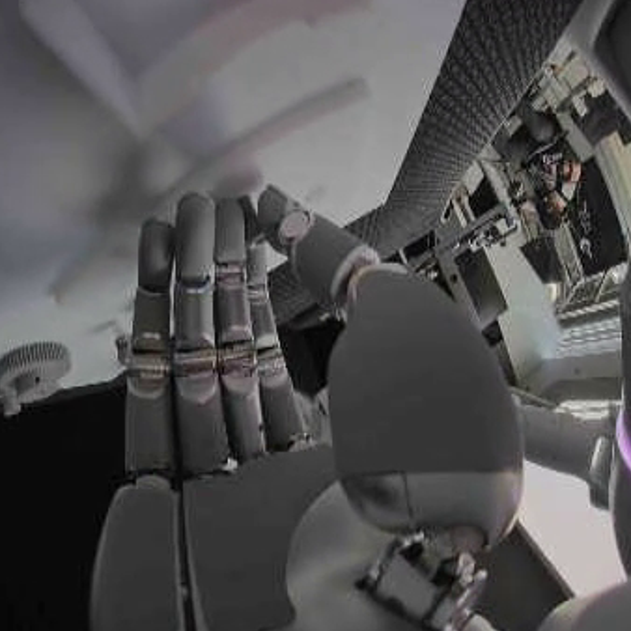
Where along the depth axis is the spot at pixel <331, 139>, counting from the camera? Report lengths in millimetres. Roughly is fine. Answer in JSON.
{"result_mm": 114}
Where along the depth axis is the spot at pixel <139, 114>, counting from the camera? Report lengths in millimetres. Roughly is fine. Answer in JSON.
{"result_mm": 53}
Where along the depth axis is the spot at pixel <236, 154>, counting from the camera? Report lengths in millimetres. Roughly is fine. Answer in JSON.
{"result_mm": 90}
